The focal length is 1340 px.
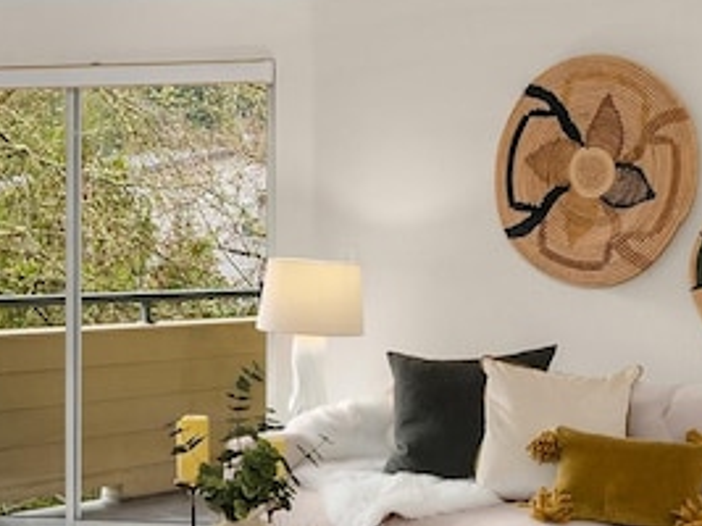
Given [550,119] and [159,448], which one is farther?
[159,448]

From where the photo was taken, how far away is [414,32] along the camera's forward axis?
18.0 ft

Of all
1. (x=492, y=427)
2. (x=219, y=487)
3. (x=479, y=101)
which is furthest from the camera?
(x=479, y=101)

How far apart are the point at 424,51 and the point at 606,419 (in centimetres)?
188

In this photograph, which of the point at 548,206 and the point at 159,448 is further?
the point at 159,448

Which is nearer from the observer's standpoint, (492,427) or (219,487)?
(219,487)

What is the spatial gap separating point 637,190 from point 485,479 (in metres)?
1.19

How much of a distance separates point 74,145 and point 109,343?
91cm

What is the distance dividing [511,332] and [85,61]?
2.32m

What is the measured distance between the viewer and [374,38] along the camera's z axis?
5619mm

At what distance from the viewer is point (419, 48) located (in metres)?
5.47

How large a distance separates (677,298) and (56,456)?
9.86ft

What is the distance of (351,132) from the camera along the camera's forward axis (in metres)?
5.70

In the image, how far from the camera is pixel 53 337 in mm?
6138

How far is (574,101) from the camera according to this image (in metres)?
4.91

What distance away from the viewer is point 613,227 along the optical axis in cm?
480

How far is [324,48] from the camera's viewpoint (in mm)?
5800

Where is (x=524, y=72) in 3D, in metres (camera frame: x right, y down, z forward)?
(0.65, -0.71, 5.11)

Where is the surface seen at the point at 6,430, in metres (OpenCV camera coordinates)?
(-1.60, 0.78, 6.17)

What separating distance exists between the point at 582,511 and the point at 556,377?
571mm

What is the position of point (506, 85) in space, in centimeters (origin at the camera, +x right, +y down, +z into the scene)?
(59, -67, 517)

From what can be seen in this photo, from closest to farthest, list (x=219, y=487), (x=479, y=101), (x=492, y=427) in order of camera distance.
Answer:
(x=219, y=487)
(x=492, y=427)
(x=479, y=101)

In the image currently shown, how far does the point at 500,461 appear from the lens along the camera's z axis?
426 centimetres
